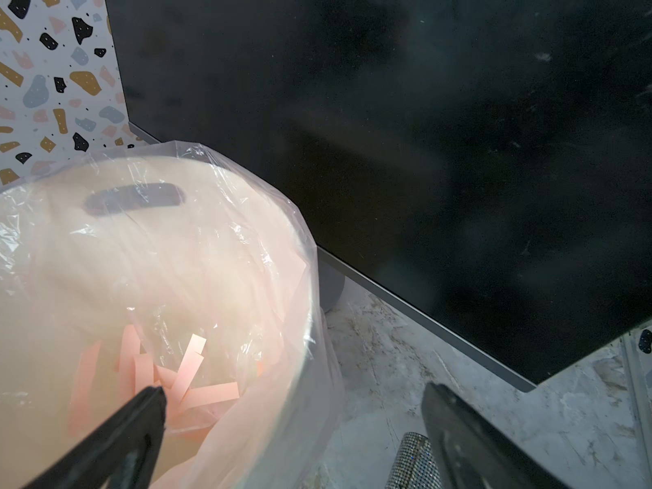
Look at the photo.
Say which is nearer to the lens: the spot at (334, 153) or the spot at (245, 313).
The spot at (334, 153), it seems.
How far off is the spot at (6, 275) from whoever took this picture?
It's 182mm away.
The spot at (238, 82) is how far from the camera?
It's 279mm away.
distance from camera to the spot at (49, 29)?
That's 469mm.
